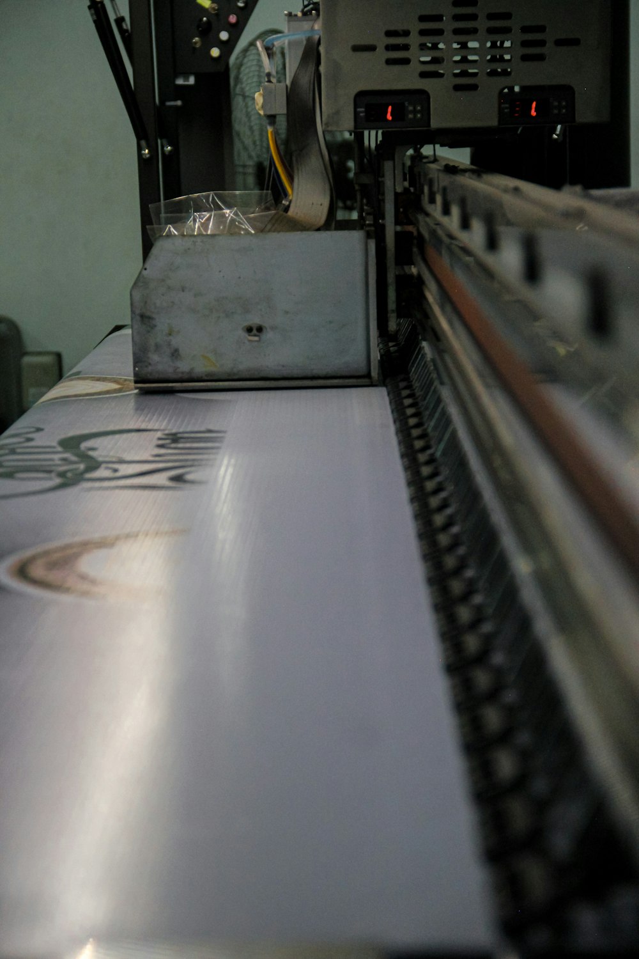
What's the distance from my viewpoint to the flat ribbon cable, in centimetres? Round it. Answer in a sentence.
It's roughly 167 cm from the lens.
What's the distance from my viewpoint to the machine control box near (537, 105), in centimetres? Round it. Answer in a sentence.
It's roughly 144 cm from the lens.
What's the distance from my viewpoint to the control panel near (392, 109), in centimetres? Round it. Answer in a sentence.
It's roughly 145 cm from the lens.
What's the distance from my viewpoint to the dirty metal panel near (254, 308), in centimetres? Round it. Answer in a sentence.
It's roughly 148 cm from the lens.
